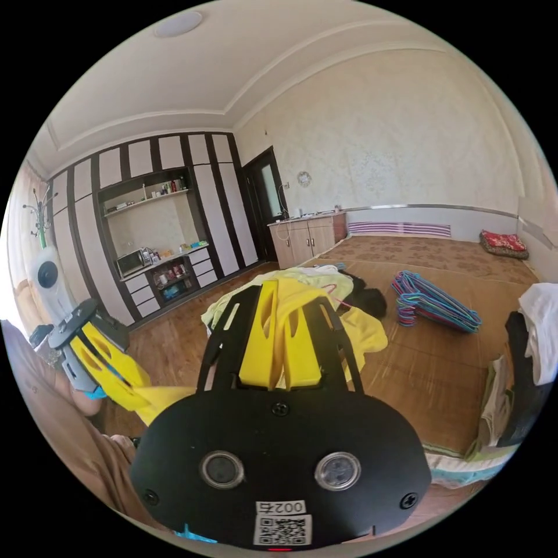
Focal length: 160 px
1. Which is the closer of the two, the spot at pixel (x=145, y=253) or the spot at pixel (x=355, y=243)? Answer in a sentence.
I'd say the spot at pixel (x=355, y=243).
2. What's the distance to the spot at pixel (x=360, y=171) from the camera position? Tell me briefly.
1.68 m.
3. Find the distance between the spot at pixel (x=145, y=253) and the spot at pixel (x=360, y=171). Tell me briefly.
Approximately 3.63 m.
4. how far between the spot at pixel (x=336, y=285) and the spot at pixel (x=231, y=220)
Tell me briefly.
Around 3.08 m.
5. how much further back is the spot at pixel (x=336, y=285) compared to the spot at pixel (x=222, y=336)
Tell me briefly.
About 0.64 m further away.
